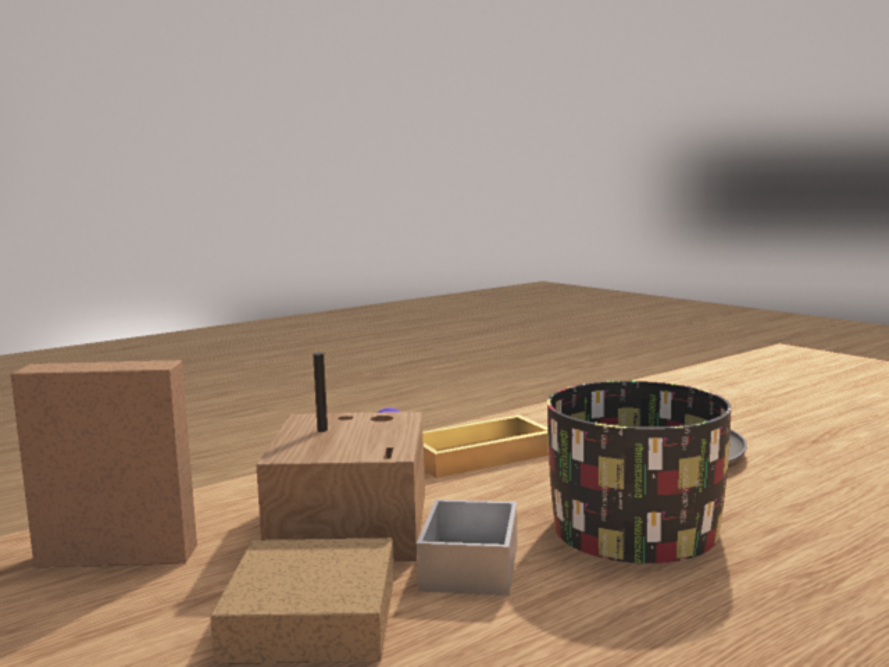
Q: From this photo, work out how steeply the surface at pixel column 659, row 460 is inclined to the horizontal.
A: approx. 89°
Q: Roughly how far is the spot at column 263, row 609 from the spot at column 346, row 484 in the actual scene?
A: approx. 14 centimetres
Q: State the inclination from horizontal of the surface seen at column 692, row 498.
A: approx. 87°
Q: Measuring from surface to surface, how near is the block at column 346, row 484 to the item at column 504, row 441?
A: approx. 5 centimetres
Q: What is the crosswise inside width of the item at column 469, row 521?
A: approx. 6 centimetres
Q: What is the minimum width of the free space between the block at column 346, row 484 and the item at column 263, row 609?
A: approx. 3 centimetres
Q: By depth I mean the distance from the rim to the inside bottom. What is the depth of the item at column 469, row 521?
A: approx. 3 centimetres
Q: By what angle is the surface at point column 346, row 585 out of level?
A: approx. 0°
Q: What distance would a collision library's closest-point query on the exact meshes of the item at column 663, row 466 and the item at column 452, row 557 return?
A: approx. 3 centimetres
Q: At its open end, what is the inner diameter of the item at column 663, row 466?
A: approx. 14 centimetres
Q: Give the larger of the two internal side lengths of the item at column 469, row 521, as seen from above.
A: approx. 8 centimetres
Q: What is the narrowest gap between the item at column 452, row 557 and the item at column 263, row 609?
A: approx. 2 centimetres
